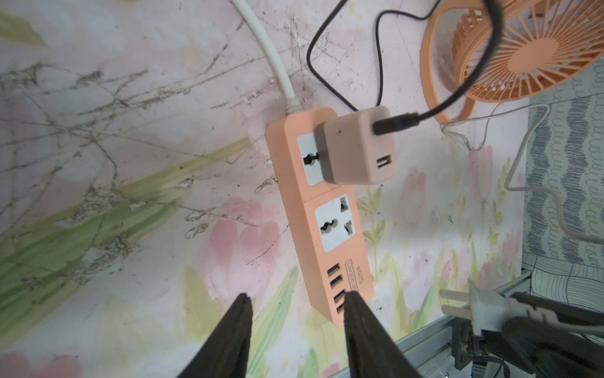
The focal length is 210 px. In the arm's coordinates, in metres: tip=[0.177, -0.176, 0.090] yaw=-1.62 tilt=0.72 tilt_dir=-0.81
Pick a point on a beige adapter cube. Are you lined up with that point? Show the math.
Beige adapter cube: at (360, 147)
Going straight down, the gripper lands at: (246, 259)
Offset right in the picture ≈ 0.039 m
Offset up in the picture ≈ 0.070 m
Picture right, in the arm's axes = (cos(yaw), sin(yaw)) = (cos(-1.62), sin(-1.62)) = (-0.049, -0.999)
Picture up, in the arm's axes = (-sin(yaw), cos(yaw)) = (0.999, -0.049)
Move = offset right × picture right + offset up × picture up = 0.039 × (-0.049, -0.999) + 0.070 × (0.999, -0.049) = (0.068, -0.042) m
Target = tip + move = (0.177, -0.176) + (0.068, -0.042) = (0.245, -0.218) m
Distance to move = √(0.068² + (-0.042)²) = 0.080 m
Lined up (within 0.02 m)? 0.080 ≥ 0.02, so no
